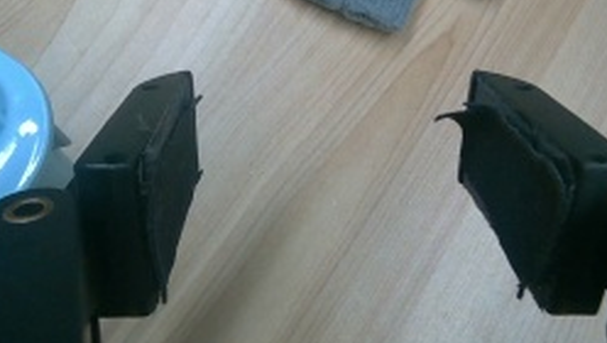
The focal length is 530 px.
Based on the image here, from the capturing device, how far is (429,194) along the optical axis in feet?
0.62

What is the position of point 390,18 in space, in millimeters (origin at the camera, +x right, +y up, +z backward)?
(33, 58, -199)

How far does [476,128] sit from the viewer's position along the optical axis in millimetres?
102

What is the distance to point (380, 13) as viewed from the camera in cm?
19.8

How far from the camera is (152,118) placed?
0.291ft

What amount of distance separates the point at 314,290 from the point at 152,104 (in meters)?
0.10

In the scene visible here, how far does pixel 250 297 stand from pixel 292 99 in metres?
0.07

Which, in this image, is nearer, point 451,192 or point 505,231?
point 505,231

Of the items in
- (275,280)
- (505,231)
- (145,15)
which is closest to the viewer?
(505,231)

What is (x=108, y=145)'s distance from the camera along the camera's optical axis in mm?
80

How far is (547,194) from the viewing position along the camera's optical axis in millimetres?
80

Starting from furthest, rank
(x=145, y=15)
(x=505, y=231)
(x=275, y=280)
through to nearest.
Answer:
(x=145, y=15)
(x=275, y=280)
(x=505, y=231)

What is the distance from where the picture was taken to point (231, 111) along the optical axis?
0.19 metres

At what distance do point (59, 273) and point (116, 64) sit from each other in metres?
0.15

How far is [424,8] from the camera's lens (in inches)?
8.25

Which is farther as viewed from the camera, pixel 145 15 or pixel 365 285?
pixel 145 15

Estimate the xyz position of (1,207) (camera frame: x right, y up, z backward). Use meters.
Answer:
(-0.042, -0.005, -0.073)

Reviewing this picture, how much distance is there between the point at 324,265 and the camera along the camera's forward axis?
18.0 centimetres

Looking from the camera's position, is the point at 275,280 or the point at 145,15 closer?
the point at 275,280

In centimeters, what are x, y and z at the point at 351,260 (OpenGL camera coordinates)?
(1.6, -2.9, -18.1)

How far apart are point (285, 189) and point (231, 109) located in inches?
1.40

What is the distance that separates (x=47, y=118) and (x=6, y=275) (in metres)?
0.05
